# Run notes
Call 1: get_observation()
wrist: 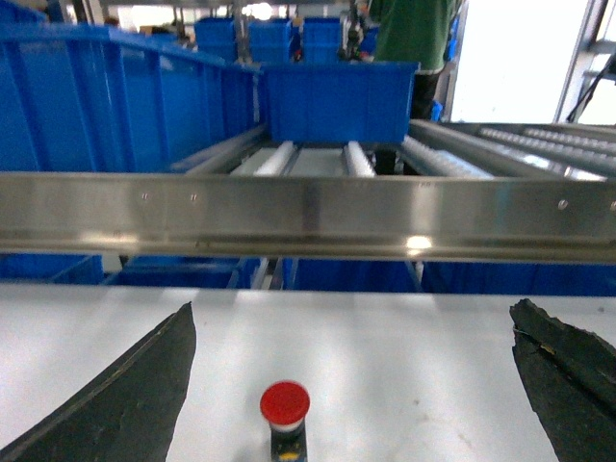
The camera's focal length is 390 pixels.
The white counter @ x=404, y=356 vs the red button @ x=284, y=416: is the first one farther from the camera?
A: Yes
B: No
A
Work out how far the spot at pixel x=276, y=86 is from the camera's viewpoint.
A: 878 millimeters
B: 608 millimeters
A
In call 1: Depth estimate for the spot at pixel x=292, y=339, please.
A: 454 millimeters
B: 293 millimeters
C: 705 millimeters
A
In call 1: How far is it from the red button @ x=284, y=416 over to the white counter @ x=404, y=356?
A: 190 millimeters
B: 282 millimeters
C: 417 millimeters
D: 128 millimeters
A
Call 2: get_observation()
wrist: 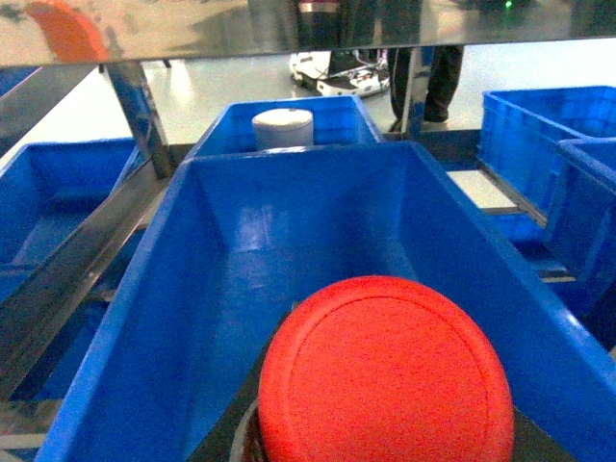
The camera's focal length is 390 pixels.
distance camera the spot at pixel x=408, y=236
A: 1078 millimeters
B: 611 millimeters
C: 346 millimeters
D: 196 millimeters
B
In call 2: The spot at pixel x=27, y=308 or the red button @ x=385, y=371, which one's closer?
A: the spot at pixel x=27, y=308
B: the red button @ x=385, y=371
B
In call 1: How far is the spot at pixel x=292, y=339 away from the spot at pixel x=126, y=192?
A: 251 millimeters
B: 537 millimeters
A
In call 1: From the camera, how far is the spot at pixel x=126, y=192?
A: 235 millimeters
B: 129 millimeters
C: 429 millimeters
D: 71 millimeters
C
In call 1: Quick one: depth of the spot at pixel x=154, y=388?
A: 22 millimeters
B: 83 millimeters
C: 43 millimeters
B
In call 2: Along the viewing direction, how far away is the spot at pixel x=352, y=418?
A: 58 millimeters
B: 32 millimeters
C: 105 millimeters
A
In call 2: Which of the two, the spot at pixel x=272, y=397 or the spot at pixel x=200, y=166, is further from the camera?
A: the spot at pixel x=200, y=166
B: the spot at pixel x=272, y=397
A
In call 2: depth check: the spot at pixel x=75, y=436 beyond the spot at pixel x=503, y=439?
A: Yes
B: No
A
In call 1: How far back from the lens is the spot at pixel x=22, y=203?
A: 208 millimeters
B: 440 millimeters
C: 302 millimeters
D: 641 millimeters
B
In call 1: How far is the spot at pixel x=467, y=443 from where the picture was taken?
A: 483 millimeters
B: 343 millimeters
B
